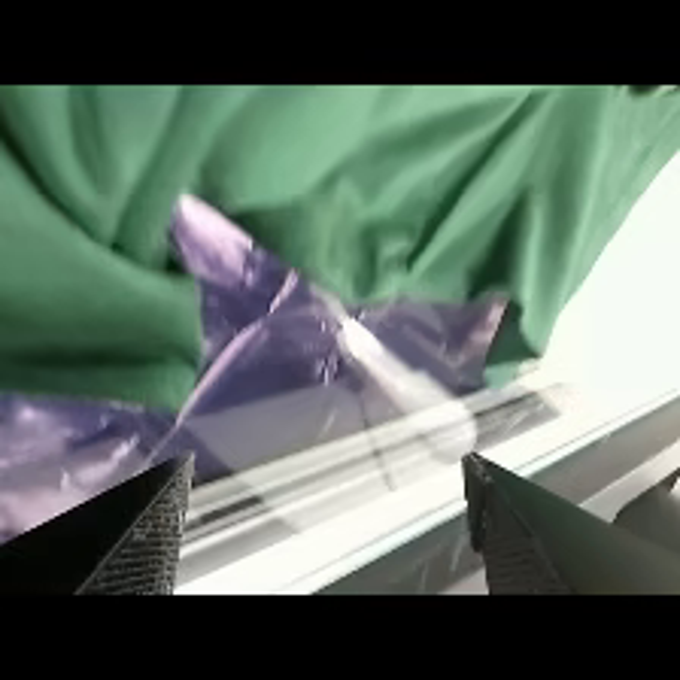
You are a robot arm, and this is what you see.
Operator: Depth reading at the surface at column 180, row 335?
Robot: Looks like 22.6 centimeters.
Operator: From this vantage point, how far off is the surface at column 475, row 153?
Robot: The camera is 29.3 centimeters from the surface at column 475, row 153.
Operator: Which one's further back, the surface at column 538, row 447 or the surface at column 80, row 435?
Robot: The surface at column 538, row 447 is farther.
Operator: The surface at column 538, row 447 is how far from the surface at column 80, row 435?
Robot: Best guess: 34.5 centimeters.
Operator: camera to the surface at column 423, row 499 distance pls
Robot: The camera is 39.9 centimeters from the surface at column 423, row 499.
Operator: In this photo, does the surface at column 557, row 183 lie less than 19 centimeters from the point the shot was taken from? (yes/no)
Robot: No
